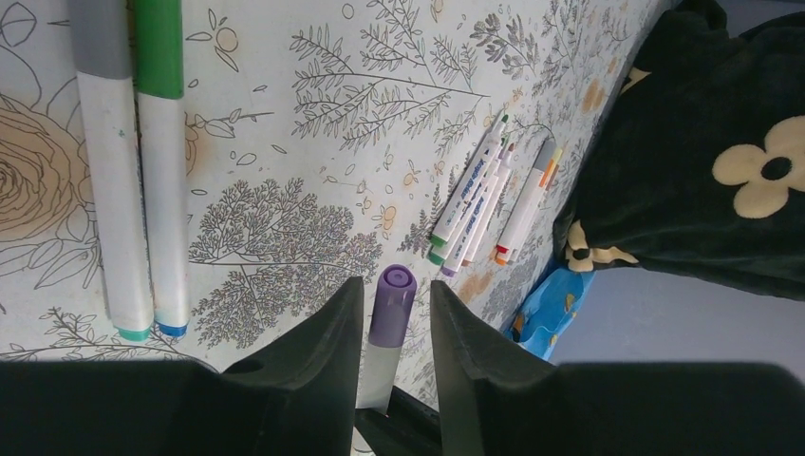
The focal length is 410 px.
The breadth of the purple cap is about 12mm.
